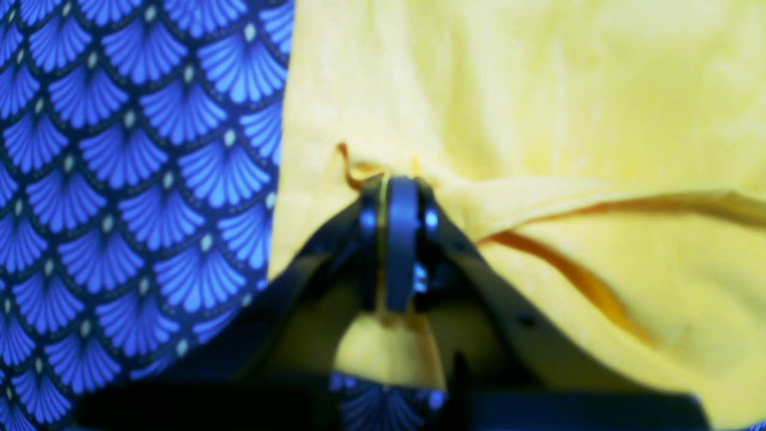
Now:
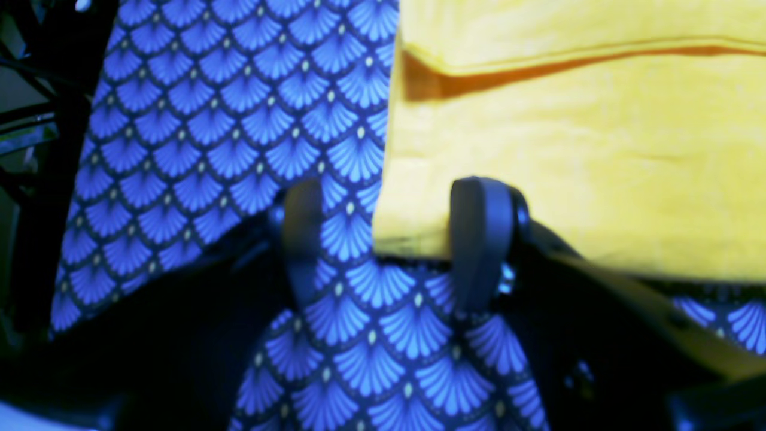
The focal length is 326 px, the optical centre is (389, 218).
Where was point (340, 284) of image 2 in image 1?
[209, 235]
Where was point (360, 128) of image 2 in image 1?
[248, 25]
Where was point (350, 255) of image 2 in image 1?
[227, 201]
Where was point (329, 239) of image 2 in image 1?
[197, 176]
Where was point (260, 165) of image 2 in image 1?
[92, 58]
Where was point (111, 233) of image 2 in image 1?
out of view
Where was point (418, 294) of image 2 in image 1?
hidden
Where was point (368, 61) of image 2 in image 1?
out of view
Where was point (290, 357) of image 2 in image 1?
[139, 327]
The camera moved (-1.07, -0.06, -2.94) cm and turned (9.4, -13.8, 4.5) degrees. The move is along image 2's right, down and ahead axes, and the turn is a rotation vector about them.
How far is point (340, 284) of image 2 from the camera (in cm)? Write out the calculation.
In image 1: (209, 235)
Lens distortion: small
Without the rotation = (209, 235) rotated by (-9.4, 13.8, -4.5) degrees = (302, 296)
Parallax in x = 302 - 340 = -38 px
Pixels from centre = 302 - 389 = -87 px
Depth = (focal length * move right - pixels from centre * move ahead) / parallax = (326 * (-1.07) - (-87) * (-2.94)) / (-38) = (-348.82 - 255.78) / (-38) = -604.6 / (-38) = 15.9 cm
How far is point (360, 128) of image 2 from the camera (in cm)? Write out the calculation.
In image 1: (248, 25)
Lens distortion: small
Without the rotation = (248, 25) rotated by (-9.4, 13.8, -4.5) degrees = (330, 109)
Parallax in x = 330 - 360 = -30 px
Pixels from centre = 330 - 389 = -59 px
Depth = (focal length * move right - pixels from centre * move ahead) / parallax = (326 * (-1.07) - (-59) * (-2.94)) / (-30) = (-348.82 - 173.46) / (-30) = -522.28 / (-30) = 17.4 cm
